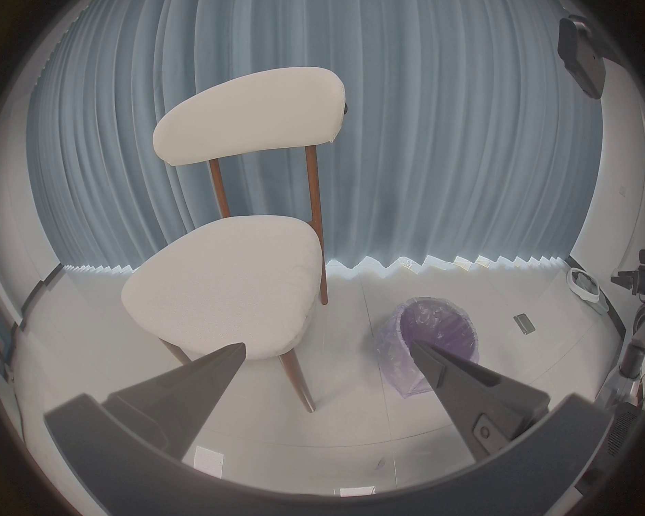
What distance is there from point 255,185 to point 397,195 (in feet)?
1.926

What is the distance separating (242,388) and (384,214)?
903 millimetres

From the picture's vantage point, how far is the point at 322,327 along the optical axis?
67.5 cm

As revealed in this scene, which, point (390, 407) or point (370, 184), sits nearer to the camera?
point (390, 407)

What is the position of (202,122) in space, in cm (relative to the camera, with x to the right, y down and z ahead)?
(-28.0, -31.6, 30.0)

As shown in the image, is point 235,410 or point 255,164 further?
point 255,164

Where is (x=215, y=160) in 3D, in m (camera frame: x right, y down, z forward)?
(-0.316, -0.290, 0.438)

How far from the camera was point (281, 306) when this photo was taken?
0.716 feet

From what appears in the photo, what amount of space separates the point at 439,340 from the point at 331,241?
0.642m

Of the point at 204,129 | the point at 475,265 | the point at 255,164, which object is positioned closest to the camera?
the point at 204,129

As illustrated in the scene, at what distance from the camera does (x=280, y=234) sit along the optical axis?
37.3 cm

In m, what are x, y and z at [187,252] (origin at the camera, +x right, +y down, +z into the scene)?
(-0.292, -0.012, 0.330)

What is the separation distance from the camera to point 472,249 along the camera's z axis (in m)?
0.875

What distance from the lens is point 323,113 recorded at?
0.268 metres

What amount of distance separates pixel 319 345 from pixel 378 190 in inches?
27.47

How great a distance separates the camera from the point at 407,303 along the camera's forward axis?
0.455 metres

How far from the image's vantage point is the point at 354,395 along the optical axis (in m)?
0.461

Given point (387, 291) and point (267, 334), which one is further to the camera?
point (387, 291)

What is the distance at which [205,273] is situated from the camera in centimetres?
27.4

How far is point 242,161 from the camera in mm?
622

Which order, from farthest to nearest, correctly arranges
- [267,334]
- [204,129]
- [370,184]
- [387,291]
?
[387,291] → [370,184] → [204,129] → [267,334]

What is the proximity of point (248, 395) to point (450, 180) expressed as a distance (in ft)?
3.683

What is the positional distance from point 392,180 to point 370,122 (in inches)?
9.98
